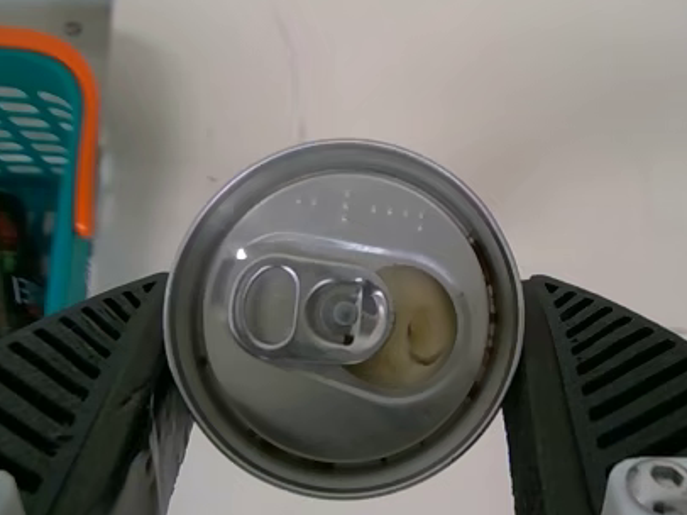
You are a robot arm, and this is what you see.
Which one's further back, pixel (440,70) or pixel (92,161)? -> Pixel (440,70).
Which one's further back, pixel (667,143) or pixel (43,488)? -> Pixel (667,143).
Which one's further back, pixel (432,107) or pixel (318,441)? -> Pixel (432,107).
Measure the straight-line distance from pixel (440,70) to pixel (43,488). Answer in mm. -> About 412 mm.
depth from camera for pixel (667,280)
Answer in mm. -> About 417 mm.
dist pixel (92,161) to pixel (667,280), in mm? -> About 357 mm.
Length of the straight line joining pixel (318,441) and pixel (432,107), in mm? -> About 363 mm.
